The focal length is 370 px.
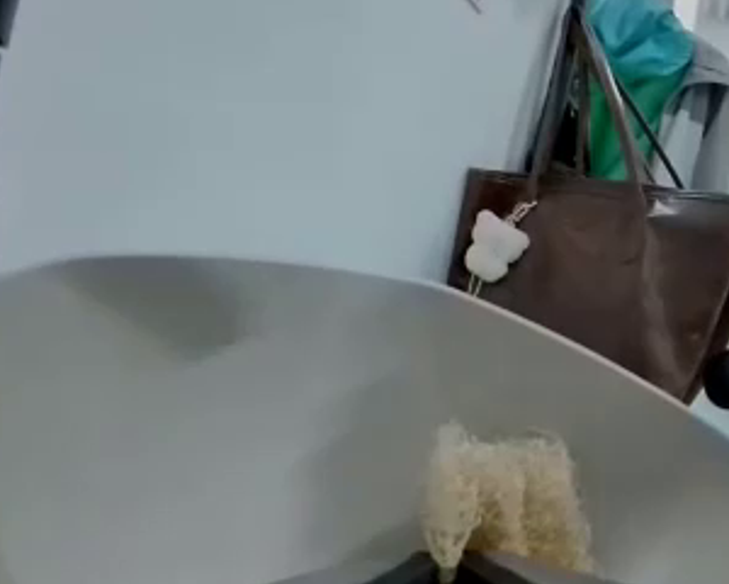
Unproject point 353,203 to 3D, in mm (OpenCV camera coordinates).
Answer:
(-11, -81, 345)

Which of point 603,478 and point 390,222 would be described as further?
point 390,222

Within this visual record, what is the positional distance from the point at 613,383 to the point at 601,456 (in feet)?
0.094

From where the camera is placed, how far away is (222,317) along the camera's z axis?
4.52 inches

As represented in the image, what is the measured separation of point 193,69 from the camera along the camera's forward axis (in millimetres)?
214

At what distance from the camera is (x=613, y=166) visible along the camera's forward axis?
0.539 metres

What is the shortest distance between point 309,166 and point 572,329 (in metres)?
0.309

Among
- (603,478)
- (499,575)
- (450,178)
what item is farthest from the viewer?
(450,178)

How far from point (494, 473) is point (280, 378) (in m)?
0.078

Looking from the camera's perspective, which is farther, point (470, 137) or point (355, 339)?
point (470, 137)

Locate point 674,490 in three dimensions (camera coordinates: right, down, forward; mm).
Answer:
(99, 61, 79)

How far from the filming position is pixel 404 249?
1.377 feet

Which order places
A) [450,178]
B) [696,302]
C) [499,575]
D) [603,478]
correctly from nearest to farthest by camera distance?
[499,575]
[603,478]
[696,302]
[450,178]

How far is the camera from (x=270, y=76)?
0.252m

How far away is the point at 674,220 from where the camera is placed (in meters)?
0.300

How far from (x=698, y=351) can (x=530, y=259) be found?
0.218 meters

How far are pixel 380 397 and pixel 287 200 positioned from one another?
0.677ft

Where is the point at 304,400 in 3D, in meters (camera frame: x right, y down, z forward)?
(-0.021, 0.036, 0.123)

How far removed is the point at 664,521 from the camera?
7.8cm

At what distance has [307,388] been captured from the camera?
0.123 metres

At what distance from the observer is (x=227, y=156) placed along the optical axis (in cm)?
24.8

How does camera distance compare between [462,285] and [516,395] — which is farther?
[462,285]

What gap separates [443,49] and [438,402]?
38.9cm
